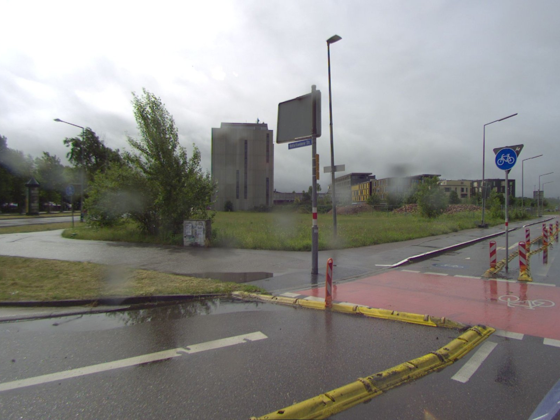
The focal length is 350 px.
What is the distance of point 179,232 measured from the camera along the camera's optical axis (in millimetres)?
15204

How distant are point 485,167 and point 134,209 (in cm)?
2690

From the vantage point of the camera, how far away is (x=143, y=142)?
15.2 metres

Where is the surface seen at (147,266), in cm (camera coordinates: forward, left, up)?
(947, 354, -146)

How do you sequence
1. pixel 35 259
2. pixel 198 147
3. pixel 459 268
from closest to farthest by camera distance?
1. pixel 459 268
2. pixel 35 259
3. pixel 198 147

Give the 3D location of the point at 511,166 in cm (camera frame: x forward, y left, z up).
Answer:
(914, -626, 115)

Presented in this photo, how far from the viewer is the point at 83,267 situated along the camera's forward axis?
926 cm

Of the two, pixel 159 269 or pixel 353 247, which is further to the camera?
pixel 353 247

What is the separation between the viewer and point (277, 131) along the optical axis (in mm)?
9496

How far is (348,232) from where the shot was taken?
17565mm

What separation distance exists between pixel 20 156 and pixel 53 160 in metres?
9.70

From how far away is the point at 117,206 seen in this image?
16373 millimetres

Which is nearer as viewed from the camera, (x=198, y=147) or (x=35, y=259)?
(x=35, y=259)

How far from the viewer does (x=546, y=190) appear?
2510 inches

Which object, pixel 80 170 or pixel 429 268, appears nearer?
pixel 429 268

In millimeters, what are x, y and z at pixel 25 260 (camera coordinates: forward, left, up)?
(10382, 7359, -1405)

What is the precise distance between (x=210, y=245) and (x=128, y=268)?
15.2 feet

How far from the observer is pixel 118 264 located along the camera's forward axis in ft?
33.0

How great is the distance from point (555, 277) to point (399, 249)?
5.26 m

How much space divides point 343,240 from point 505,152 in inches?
257

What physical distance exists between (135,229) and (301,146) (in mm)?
12322

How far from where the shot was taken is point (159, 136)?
14862 mm

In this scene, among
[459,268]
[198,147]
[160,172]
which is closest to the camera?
[459,268]
